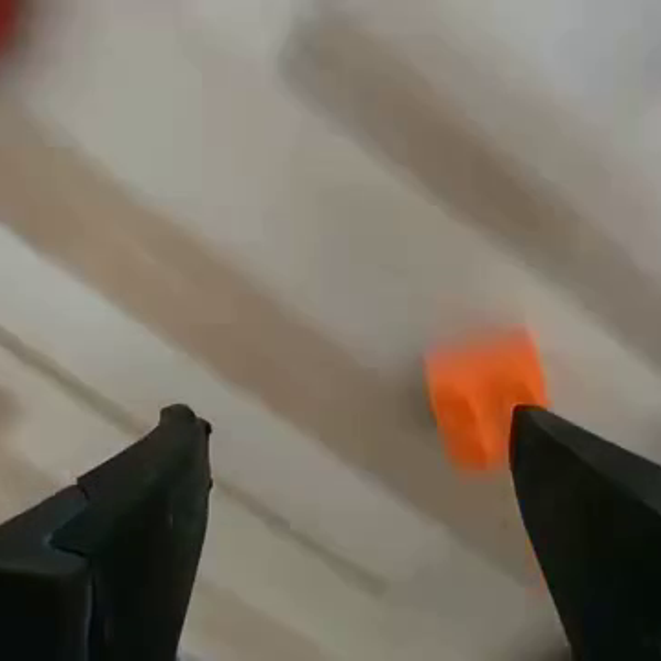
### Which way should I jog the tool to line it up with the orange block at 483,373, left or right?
Looks like right.

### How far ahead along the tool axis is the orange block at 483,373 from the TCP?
7 cm along the approach axis.

